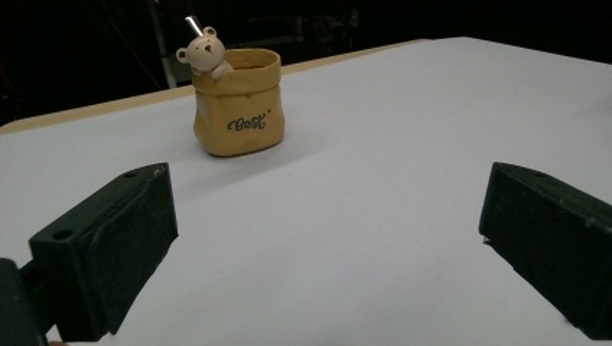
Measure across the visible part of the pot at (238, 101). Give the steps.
True span ≈ 7.0 cm
Edges: (194, 87), (279, 82)
Apparent span = √((279 − 194)² + (87 − 82)²) = 85 px
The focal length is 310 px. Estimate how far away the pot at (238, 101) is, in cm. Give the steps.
Distance = focal length × true span / apparent span = 310 × 7.0 / 85 = 25.5 cm
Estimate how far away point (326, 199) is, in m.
0.24
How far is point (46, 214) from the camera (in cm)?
22.6
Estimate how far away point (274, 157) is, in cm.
28.5
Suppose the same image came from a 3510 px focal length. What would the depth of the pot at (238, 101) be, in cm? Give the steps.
Distance = focal length × true span / apparent span = 3510 × 7.0 / 85 = 289.1 cm
